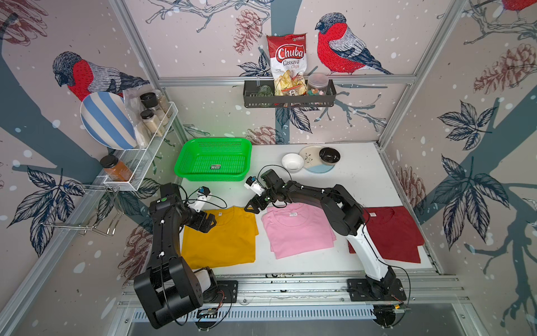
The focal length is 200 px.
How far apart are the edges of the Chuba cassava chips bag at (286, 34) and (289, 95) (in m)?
0.233
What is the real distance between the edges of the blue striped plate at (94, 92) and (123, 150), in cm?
20.2
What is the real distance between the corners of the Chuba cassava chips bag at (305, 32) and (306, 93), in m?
0.236
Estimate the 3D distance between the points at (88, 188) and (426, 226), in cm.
130.5
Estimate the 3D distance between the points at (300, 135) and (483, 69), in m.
0.795
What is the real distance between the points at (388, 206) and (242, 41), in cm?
99.1
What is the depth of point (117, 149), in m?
0.701
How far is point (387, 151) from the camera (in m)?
1.260
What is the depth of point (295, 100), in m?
0.875
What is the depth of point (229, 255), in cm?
83.0
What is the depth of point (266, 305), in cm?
72.4
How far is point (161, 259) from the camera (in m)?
0.421
